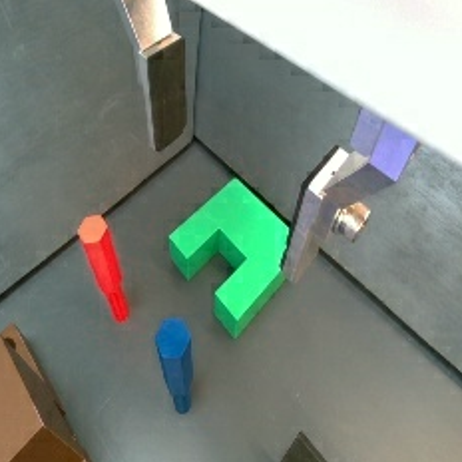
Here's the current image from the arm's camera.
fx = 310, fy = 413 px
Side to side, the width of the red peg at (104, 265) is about 2 centimetres.
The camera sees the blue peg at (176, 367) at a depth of 20 centimetres.
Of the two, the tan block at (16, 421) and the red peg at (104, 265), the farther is the red peg.
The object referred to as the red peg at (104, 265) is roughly 10 centimetres long.
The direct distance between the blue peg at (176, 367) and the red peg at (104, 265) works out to 9 centimetres.
